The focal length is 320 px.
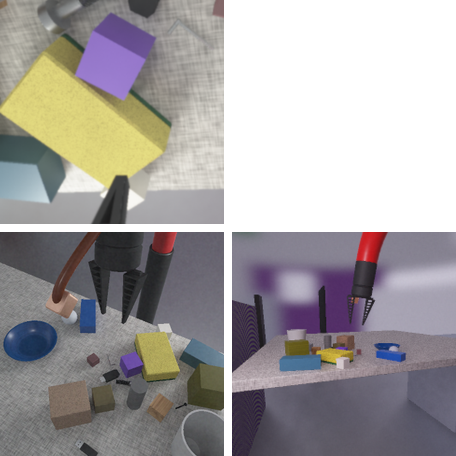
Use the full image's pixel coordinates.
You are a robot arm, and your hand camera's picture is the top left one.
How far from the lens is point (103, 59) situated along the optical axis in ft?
0.714

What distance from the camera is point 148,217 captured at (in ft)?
4.846

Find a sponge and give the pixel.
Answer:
(85, 116)

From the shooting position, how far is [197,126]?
0.884 feet

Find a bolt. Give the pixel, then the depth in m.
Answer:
[77,2], 0.222 m

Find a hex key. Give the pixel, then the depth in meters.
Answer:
(191,32), 0.223 meters

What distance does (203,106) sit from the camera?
0.842 ft

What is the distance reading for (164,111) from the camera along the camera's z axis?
0.271 meters

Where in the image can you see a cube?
[114,55]

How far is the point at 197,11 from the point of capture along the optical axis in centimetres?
21.6

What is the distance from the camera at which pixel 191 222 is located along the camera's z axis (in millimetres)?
1415
